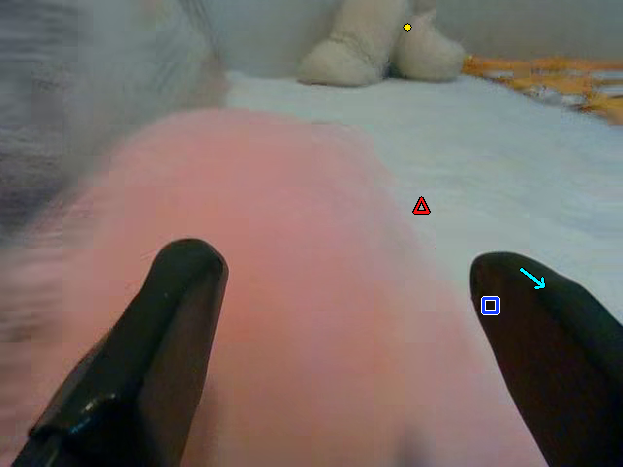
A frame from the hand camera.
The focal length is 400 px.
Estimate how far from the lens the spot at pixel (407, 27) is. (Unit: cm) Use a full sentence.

The distance from the camera to the spot at pixel (407, 27) is 111.8 cm.

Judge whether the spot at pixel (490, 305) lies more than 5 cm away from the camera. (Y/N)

Y

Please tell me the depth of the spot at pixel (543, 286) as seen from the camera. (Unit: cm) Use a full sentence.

The distance between the lens and the spot at pixel (543, 286) is 7.9 cm.

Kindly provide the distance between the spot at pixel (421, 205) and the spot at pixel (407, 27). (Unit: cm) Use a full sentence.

Between the spot at pixel (421, 205) and the spot at pixel (407, 27), the distance is 82.9 cm.

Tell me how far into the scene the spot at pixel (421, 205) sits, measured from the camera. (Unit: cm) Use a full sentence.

The distance between the lens and the spot at pixel (421, 205) is 51.2 cm.

